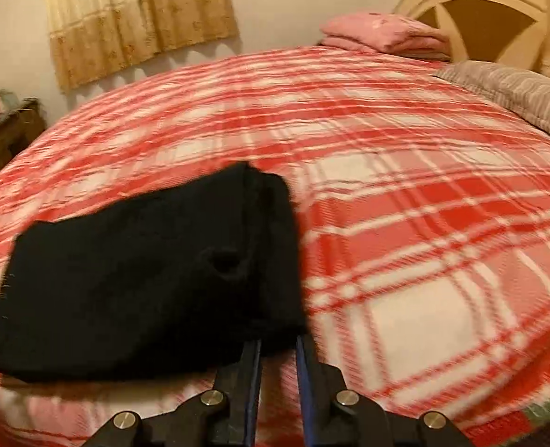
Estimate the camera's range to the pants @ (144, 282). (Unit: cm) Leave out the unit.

15

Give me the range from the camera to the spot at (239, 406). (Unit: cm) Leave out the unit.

7

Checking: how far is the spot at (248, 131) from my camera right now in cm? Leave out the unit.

39

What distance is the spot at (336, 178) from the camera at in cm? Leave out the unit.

23

